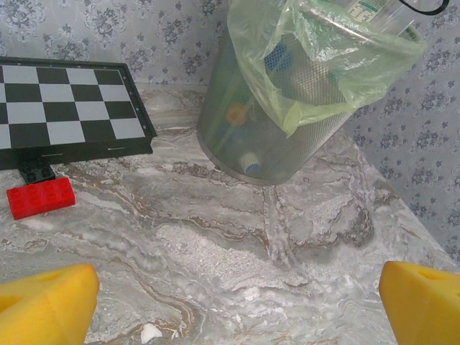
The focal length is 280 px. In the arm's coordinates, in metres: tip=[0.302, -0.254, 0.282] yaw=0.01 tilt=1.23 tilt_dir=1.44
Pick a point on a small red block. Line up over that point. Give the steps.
Small red block: pixel (41, 198)
Spot straight below the gripper: below the image
Offset right in the image ≈ -0.151 m
Offset up in the image ≈ 0.163 m
Image right, in the arm's axes = (cos(yaw), sin(yaw)) = (cos(0.01), sin(0.01)) = (1.000, 0.010)
Image up, in the arm's axes = (-sin(yaw), cos(yaw)) = (-0.010, 1.000)
Move = offset right × image right + offset up × image up = -0.151 × (1.000, 0.010) + 0.163 × (-0.010, 1.000) = (-0.153, 0.161) m
New position = tip + move = (0.302, -0.254) + (-0.153, 0.161) = (0.149, -0.093) m
Distance to move = √((-0.153)² + 0.161²) = 0.222 m
Lined up before moving (within 0.02 m)? 0.222 ≥ 0.02, so no
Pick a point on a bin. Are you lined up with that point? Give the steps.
Bin: pixel (237, 129)
Spot straight below the gripper: below the image
Offset right in the image ≈ 0.063 m
Offset up in the image ≈ 0.293 m
Image right, in the arm's axes = (cos(yaw), sin(yaw)) = (cos(0.01), sin(0.01)) = (1.000, 0.010)
Image up, in the arm's axes = (-sin(yaw), cos(yaw)) = (-0.010, 1.000)
Move = offset right × image right + offset up × image up = 0.063 × (1.000, 0.010) + 0.293 × (-0.010, 1.000) = (0.060, 0.294) m
New position = tip + move = (0.302, -0.254) + (0.060, 0.294) = (0.362, 0.040) m
Distance to move = √(0.060² + 0.294²) = 0.300 m
Lined up (within 0.02 m)? 0.300 ≥ 0.02, so no
